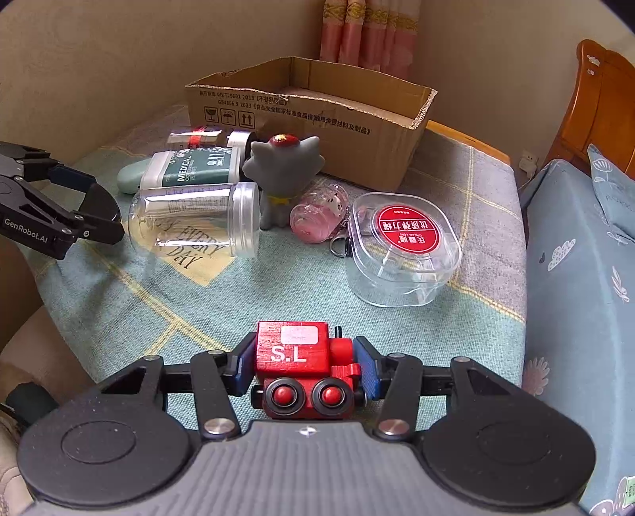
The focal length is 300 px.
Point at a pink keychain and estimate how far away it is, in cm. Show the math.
Pixel: (318, 214)
Edge pixels: (301, 198), (337, 226)
Span in pixels = sqrt((337 - 301)^2 + (226 - 198)^2) = 46 px
Physical span ≈ 3.5 cm
Depth = focal length * physical span / span in pixels = 300 * 3.5 / 46 = 22.8 cm
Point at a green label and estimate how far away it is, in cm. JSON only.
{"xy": [190, 165], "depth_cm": 21.9}
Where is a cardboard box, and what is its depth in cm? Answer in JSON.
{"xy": [369, 117], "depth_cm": 22.1}
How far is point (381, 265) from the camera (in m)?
0.17
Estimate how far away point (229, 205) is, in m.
0.18
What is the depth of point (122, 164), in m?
0.30
